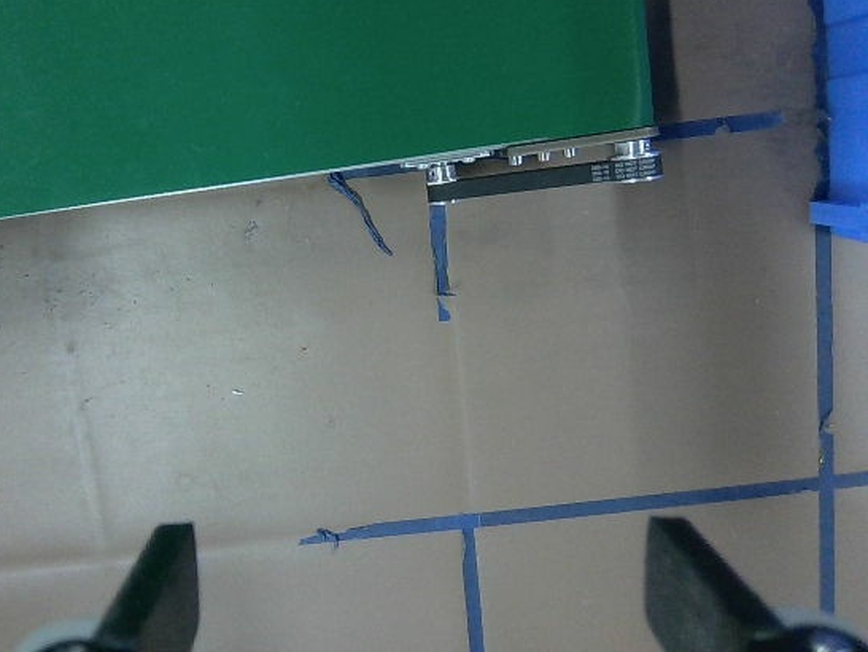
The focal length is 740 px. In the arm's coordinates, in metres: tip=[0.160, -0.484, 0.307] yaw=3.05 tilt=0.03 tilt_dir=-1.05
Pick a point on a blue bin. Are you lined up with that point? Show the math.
Blue bin: at (844, 170)
Going straight down, the gripper lands at: (390, 317)
Offset right in the image: about 0.269 m
Offset up in the image: about 0.085 m
Image right, in the arm's axes = (cos(yaw), sin(yaw)) = (cos(3.05), sin(3.05)) = (-0.996, 0.091)
Image up, in the arm's axes = (-sin(yaw), cos(yaw)) = (-0.091, -0.996)
Move = offset right * image right + offset up * image up = 0.269 * (-0.996, 0.091) + 0.085 * (-0.091, -0.996) = (-0.276, -0.060) m
Goal = tip + move = (0.160, -0.484) + (-0.276, -0.060) = (-0.116, -0.544) m
Distance to move = sqrt((-0.276)^2 + (-0.060)^2) = 0.282 m
Lined up (within 0.02 m)? 0.282 >= 0.02, so no
